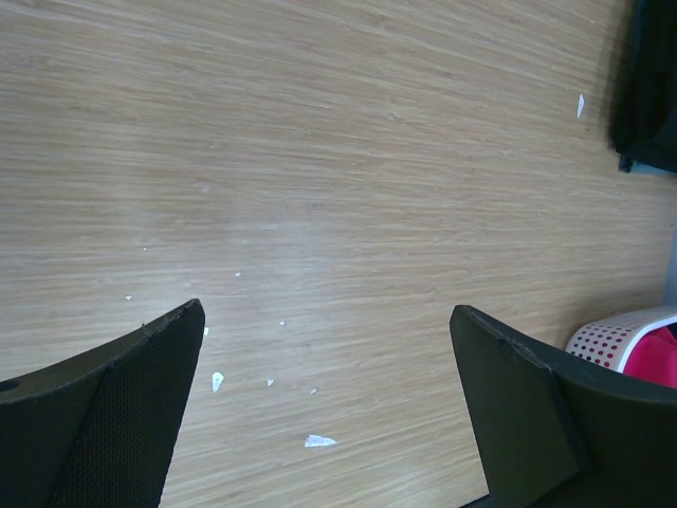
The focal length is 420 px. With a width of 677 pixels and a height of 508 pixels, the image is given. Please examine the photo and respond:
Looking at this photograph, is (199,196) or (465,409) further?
(465,409)

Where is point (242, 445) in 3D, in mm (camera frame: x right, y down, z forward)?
(-84, 164, 360)

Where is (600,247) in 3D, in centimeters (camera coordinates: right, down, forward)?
(37.3, -1.3, 58.9)

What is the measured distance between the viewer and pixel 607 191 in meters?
0.580

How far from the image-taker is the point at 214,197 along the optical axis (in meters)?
0.319

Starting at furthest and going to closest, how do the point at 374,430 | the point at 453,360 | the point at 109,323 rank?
the point at 453,360 > the point at 374,430 > the point at 109,323

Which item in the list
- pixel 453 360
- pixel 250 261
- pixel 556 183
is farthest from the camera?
pixel 556 183

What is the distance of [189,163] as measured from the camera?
0.307 meters

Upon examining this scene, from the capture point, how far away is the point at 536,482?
8.8cm

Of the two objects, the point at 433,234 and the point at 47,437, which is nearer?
the point at 47,437

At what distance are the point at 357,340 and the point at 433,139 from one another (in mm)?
213

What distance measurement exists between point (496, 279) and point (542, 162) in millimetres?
155

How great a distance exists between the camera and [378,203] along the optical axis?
39.4cm

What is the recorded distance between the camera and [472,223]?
458mm

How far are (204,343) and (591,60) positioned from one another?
0.567 meters

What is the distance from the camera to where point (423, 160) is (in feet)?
1.354

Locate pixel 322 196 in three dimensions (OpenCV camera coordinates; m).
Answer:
(-0.015, -0.052, 0.364)

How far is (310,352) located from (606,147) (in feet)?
1.624

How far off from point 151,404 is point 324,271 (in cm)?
27.5

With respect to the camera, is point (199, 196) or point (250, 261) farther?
point (250, 261)

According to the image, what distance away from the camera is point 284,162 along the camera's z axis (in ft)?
1.124

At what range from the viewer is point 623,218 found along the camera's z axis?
0.610m

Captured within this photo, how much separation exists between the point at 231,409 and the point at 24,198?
0.713ft
